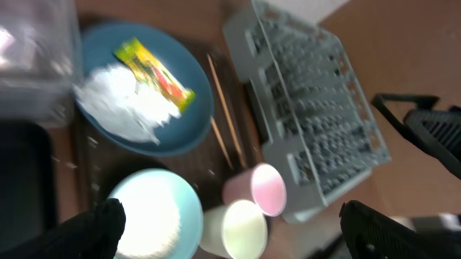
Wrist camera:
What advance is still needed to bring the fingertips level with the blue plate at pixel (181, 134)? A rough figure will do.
Something like 26 centimeters.
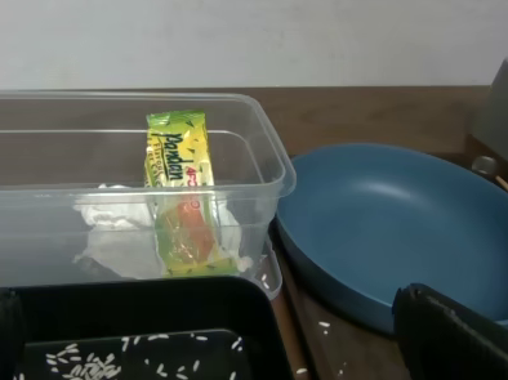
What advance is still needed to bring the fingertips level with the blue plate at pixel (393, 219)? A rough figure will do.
Something like 24 centimeters.
